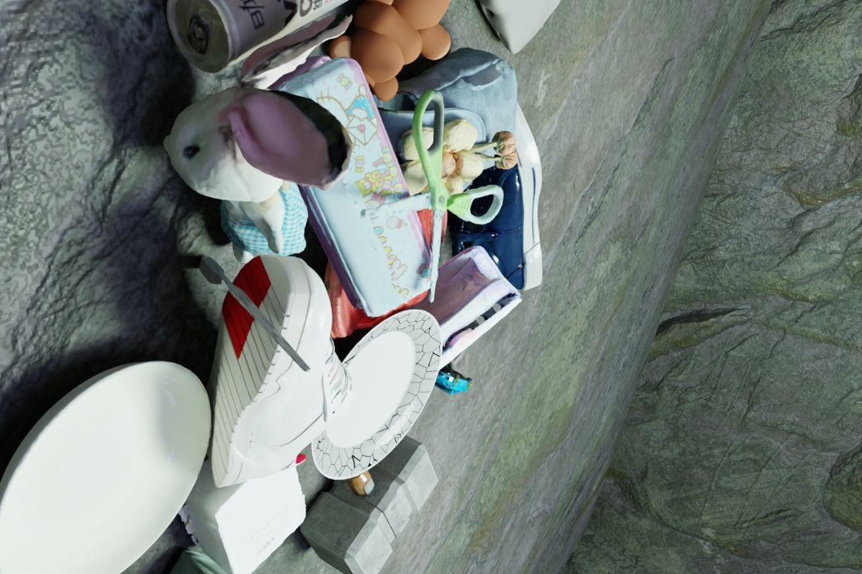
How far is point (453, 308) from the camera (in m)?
0.801
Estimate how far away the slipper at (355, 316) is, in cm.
73.3
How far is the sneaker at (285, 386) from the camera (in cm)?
56.7
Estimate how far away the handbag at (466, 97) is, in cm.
68.5
